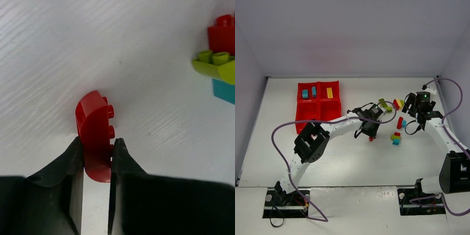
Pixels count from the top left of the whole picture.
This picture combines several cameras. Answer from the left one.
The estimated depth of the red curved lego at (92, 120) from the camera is 11.9cm.
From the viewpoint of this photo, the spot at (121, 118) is 15.7cm away.
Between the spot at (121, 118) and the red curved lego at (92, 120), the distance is 4.3cm.
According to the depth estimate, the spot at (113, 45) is 13.3cm from the camera.
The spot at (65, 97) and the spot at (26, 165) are 6.9cm apart.
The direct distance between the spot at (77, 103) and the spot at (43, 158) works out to 5.6cm.
